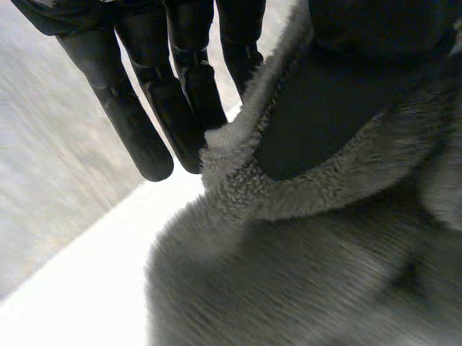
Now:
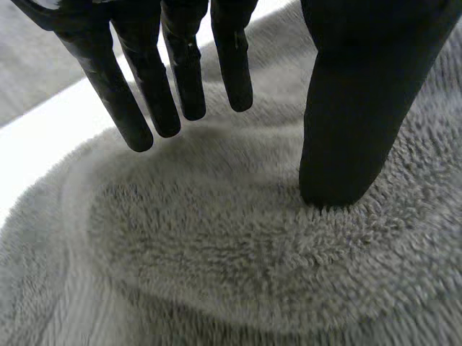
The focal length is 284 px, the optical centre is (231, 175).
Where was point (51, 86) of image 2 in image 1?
[134, 182]
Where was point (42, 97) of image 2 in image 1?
[126, 193]
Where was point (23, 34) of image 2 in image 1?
[112, 139]
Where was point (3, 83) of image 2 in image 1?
[95, 186]
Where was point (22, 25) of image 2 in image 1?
[112, 132]
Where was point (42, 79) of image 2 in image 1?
[127, 176]
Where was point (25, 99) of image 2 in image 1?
[112, 197]
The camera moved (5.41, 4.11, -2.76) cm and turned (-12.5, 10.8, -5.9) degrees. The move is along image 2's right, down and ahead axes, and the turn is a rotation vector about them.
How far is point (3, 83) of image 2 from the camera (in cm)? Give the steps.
Same point in image 1: (95, 186)
Lens distortion: small
Without the rotation = (95, 186) rotated by (12.5, -10.8, 5.9) degrees = (20, 102)
Shift in y = 102 - 83 = 19 px
Pixels from centre = 102 - 175 = -73 px
Depth = (focal length * move down - pixels from centre * move ahead) / shift = (284 * 4.11 - (-73) * (-2.76)) / 19 = (1167.24 - 201.48) / 19 = 965.76 / 19 = 50.8 cm
